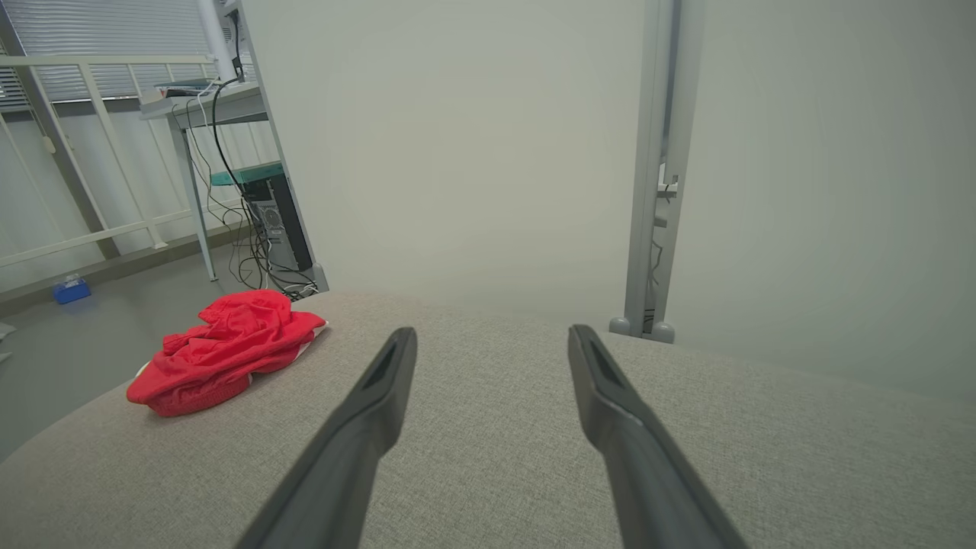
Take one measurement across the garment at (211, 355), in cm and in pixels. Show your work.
Physical size ≈ 19.9 cm
Edge pixels: (133, 401), (290, 310)
Size in pixels = sqrt((290 - 133)^2 + (401 - 310)^2) = 181 px
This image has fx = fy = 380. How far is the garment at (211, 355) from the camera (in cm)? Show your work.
Depth = focal length * physical size / size in pixels = 380 * 19.9 / 181 = 41.8 cm
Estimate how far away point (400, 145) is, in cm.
83.2
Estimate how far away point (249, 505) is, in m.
0.27
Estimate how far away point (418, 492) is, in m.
0.26
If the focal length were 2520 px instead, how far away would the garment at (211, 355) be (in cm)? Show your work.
Depth = focal length * physical size / size in pixels = 2520 * 19.9 / 181 = 277.1 cm
